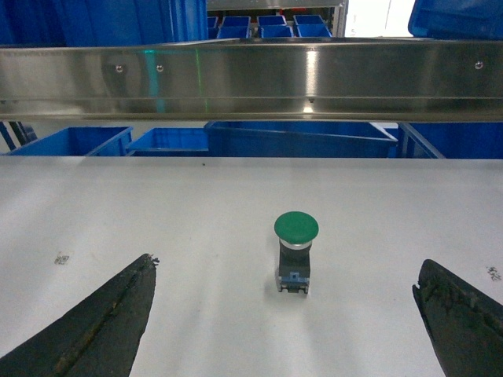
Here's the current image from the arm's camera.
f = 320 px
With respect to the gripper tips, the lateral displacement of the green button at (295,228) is 2.3 centimeters right.
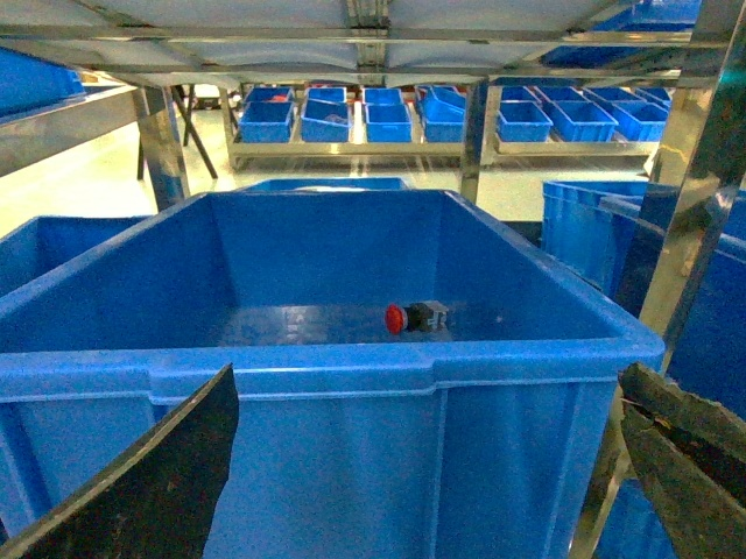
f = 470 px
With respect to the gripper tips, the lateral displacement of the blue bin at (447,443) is 2.4 centimeters right.
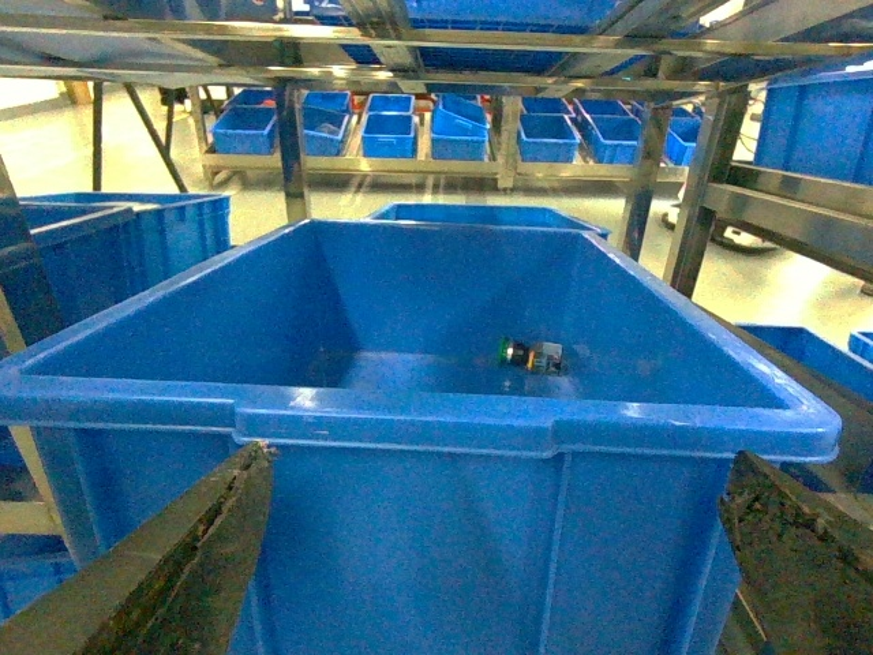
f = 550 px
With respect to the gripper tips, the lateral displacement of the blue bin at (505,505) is 1.5 centimeters right.
